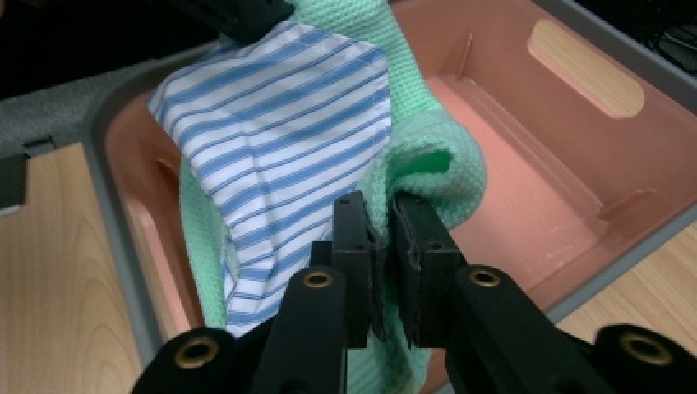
From this vantage point, how far off is the striped fabric @ (281, 138)? Give it in inches. Answer in a sentence. Looking through the camera, the striped fabric @ (281, 138) is about 5.5 inches away.
What distance separates the spot at (633, 271) from the camera? Give it in inches. Answer in a sentence. Seen from the camera, the spot at (633, 271) lies at a depth of 8.7 inches.
How far away does the basin @ (533, 164) sit from the point where this was shot? Give it in inches. Answer in a sentence. The distance from the camera to the basin @ (533, 164) is 10.0 inches.
Is the camera more than 2 inches away from the green cloth @ (428, 164)? (Y/N) Y
farther from camera: the spot at (99, 233) than the spot at (342, 66)? (Y/N) Y
Can you tell how far the spot at (234, 320) is from the camera? Give it in inches. Answer in a sentence. The camera is separated from the spot at (234, 320) by 4.4 inches.
